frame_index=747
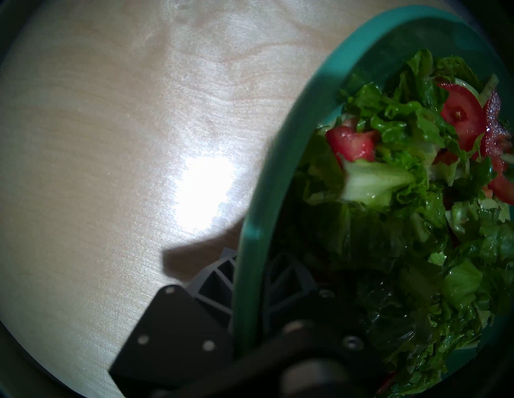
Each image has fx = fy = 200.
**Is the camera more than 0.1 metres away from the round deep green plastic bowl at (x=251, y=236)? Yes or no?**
No.

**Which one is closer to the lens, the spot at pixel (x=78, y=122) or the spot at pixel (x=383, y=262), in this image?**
The spot at pixel (x=383, y=262).

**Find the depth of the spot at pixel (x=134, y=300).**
About 0.128 metres.

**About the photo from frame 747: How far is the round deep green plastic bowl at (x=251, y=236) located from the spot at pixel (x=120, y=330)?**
About 0.158 metres.

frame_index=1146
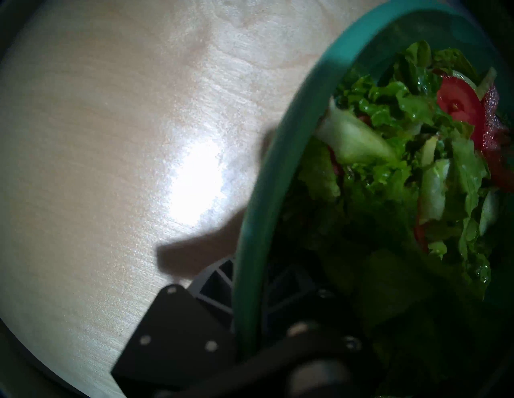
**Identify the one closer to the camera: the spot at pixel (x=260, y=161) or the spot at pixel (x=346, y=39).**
The spot at pixel (x=346, y=39).

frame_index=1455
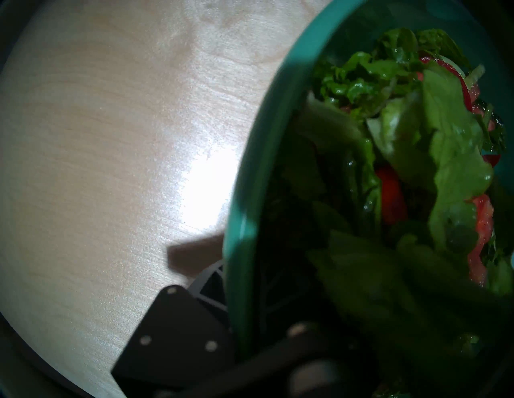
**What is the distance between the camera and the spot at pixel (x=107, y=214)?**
About 0.126 metres.

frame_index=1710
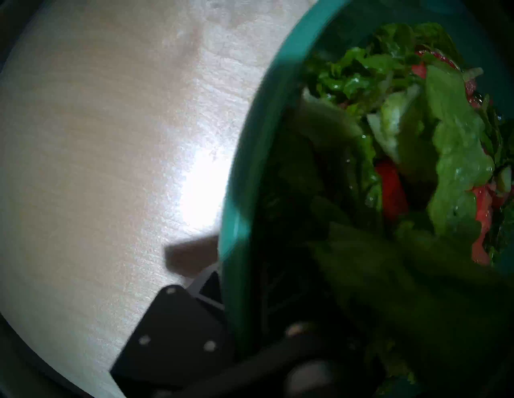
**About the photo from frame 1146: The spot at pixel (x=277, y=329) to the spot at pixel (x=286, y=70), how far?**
About 0.133 metres.

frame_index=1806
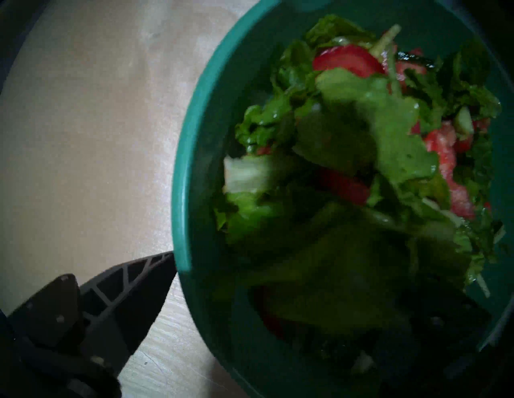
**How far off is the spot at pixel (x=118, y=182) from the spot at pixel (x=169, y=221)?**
About 0.052 metres.

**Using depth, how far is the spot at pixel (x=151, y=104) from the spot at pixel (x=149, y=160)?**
About 0.044 metres.

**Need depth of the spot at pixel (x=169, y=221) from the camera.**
About 0.146 metres.

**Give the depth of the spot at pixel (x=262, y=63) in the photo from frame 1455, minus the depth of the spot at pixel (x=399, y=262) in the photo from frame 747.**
0.043 metres.

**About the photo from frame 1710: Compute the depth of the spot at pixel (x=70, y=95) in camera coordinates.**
About 0.114 metres.

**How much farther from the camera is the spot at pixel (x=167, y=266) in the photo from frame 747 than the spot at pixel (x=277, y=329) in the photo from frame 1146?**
0.070 metres.

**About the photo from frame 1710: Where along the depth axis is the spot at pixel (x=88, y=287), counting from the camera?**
About 0.130 metres.

